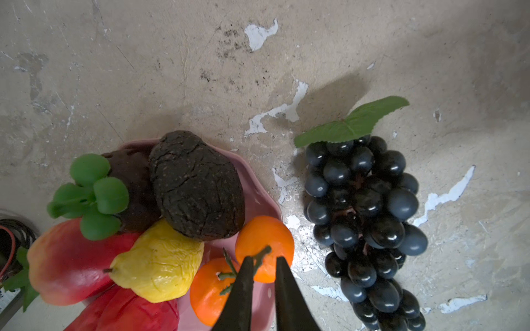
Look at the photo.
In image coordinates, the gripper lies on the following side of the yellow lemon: right.
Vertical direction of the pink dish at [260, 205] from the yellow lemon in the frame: up
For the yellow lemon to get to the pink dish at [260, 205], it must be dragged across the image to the right.
